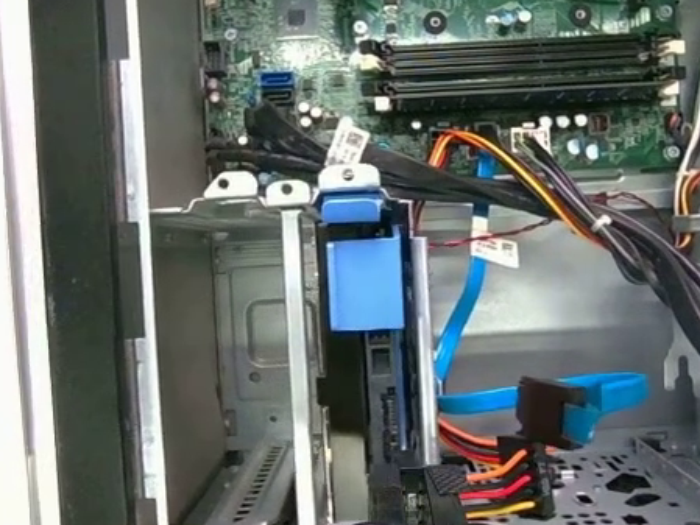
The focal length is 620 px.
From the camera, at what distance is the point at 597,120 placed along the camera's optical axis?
30.7 cm

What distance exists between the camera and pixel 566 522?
0.821 feet

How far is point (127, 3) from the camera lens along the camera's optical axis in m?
0.170

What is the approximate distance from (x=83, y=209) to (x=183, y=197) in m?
0.093

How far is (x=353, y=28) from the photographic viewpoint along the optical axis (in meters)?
0.317

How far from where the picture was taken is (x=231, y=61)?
0.319 meters

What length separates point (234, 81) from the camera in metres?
0.319

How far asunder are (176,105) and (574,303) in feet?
0.741

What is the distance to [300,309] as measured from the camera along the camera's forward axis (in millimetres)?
183

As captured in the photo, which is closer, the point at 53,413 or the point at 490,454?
the point at 53,413

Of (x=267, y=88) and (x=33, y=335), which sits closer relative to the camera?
(x=267, y=88)

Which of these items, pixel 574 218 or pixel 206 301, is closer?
pixel 574 218

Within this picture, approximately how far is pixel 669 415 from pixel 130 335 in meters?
0.289

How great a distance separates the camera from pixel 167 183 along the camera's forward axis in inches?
9.32

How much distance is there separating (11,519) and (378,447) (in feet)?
0.892

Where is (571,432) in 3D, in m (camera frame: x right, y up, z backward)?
(0.071, -0.054, -0.195)

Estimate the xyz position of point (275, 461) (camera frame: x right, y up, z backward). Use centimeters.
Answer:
(-3.5, -9.4, -29.3)
